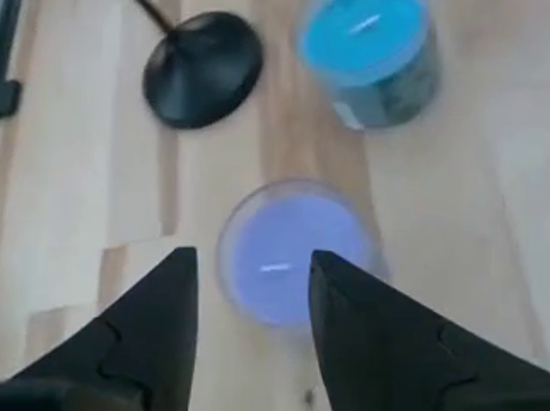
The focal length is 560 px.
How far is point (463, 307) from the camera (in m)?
0.185
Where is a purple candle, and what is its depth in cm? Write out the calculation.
Pixel: (294, 219)
Edges: (230, 298), (348, 204)
Apparent size = √((348 - 230)² + (298 - 204)²) = 151 px
Real size ≈ 5.1 cm
Depth = focal length · real size / apparent size = 560 · 5.1 / 151 = 18.9 cm
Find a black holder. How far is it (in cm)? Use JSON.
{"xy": [204, 69], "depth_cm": 26.8}
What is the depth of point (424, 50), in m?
0.200
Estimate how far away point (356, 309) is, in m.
0.079
